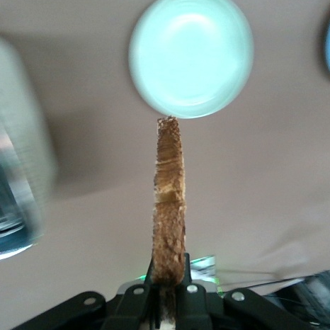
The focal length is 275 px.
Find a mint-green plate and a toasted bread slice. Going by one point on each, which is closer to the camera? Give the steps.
Mint-green plate: at (190, 55), depth ≈ 46.1 cm
Toasted bread slice: at (171, 205), depth ≈ 13.5 cm
Depths: 13.5 < 46.1
Closer to the camera: toasted bread slice
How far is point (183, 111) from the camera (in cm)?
49.3
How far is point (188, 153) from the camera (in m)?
0.555
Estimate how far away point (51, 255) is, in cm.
56.2
